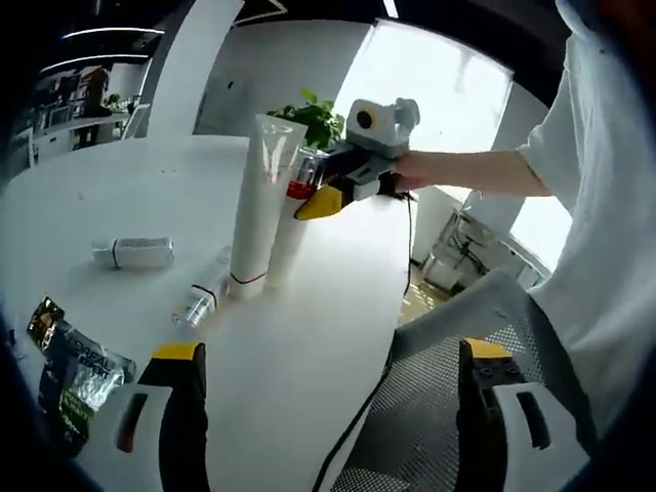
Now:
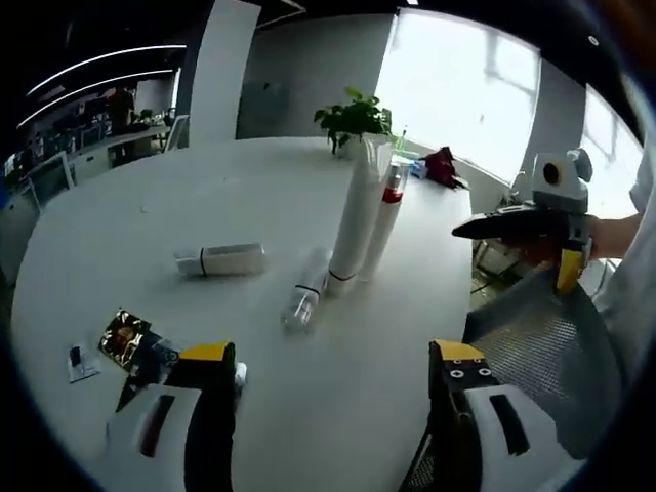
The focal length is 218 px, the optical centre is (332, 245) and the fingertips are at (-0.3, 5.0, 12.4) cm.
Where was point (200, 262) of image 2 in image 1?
[112, 254]
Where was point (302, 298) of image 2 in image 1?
[199, 299]
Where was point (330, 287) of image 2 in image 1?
[233, 290]
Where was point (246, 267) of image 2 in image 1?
[152, 261]
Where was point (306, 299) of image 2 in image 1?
[203, 301]
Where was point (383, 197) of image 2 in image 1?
[288, 191]
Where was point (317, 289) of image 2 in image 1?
[213, 291]
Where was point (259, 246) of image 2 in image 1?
[167, 241]
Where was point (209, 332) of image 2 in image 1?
[110, 326]
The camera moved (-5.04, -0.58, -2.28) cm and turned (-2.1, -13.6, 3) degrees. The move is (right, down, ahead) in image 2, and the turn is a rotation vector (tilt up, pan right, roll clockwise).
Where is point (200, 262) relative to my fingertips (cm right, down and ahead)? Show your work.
In image 1: (112, 254)
Lens distortion: too large to triangulate
Depth by eye ≈ 23.0 cm
Right of the camera ≈ -16.2 cm
Down from the camera ≈ 2.1 cm
Offset = (right, down, depth) − fingertips = (-16.2, 2.1, 23.0) − (-0.3, 5.0, 12.4) = (-15.9, -2.9, 10.6) cm
Between the fingers? no
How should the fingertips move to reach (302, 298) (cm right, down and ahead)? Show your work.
In image 1: (199, 299)
Lens distortion: too large to triangulate
Depth by eye ≈ 22.0 cm
Right of the camera = (x − centre x) × depth ÷ focal length = (302 − 332) × 22.0 ÷ 218 = -3.0 cm
Down from the camera = (y − centre y) × depth ÷ focal length = (298 − 245) × 22.0 ÷ 218 = 5.3 cm
Offset = (right, down, depth) − fingertips = (-3.0, 5.3, 22.0) − (-0.3, 5.0, 12.4) = (-2.7, 0.3, 9.6) cm
Between the fingers? no
